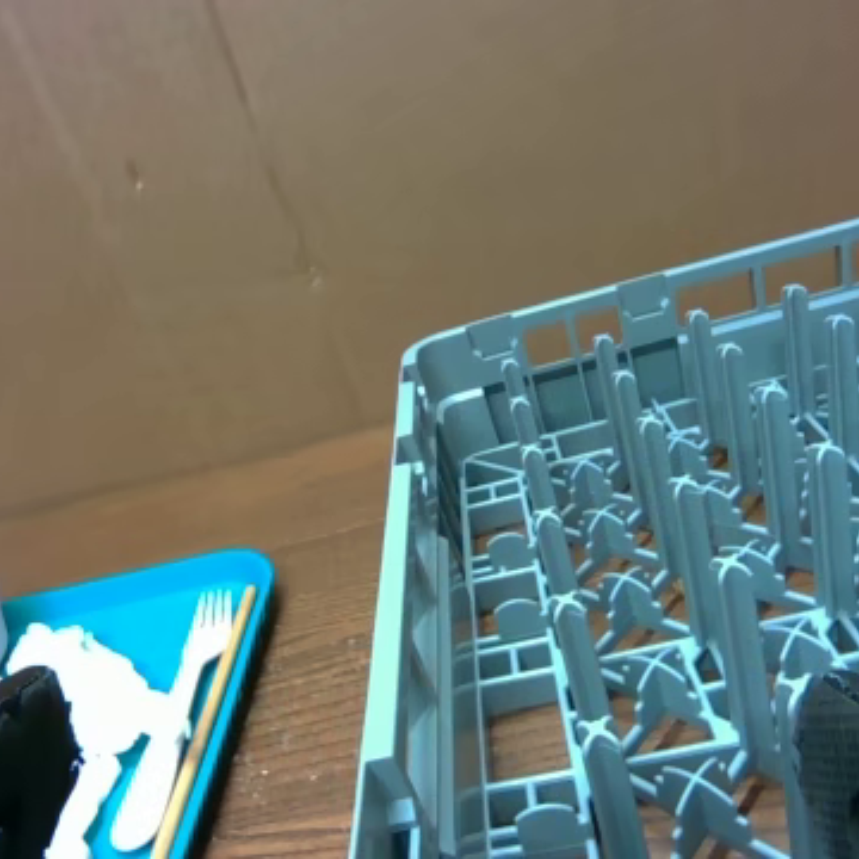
[INFO] the teal tray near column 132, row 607 L/R of the gripper: left
[INFO] the fork L/R of the gripper: left
[INFO] vertical gripper jog to the fork in wrist frame (centimetres; count down as positive): 21.7
[INFO] end effector to the teal tray axial (centimetres): 32.6
